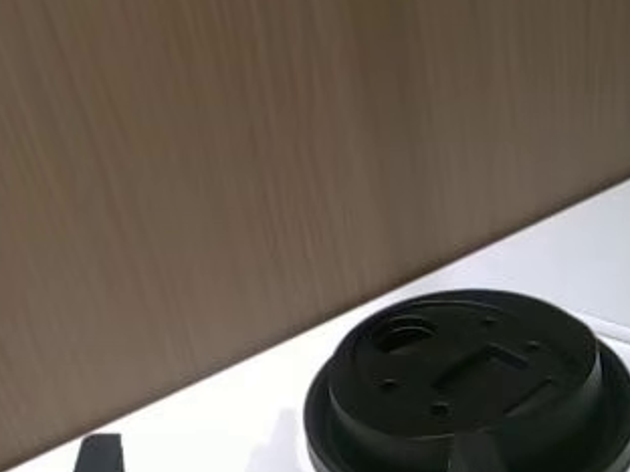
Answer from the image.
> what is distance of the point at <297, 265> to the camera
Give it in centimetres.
42.4
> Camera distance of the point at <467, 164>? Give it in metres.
0.461
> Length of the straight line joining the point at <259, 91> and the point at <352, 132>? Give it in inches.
2.3
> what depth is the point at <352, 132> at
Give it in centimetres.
41.5
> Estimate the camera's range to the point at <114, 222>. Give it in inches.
14.3
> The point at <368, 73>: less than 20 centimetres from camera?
No
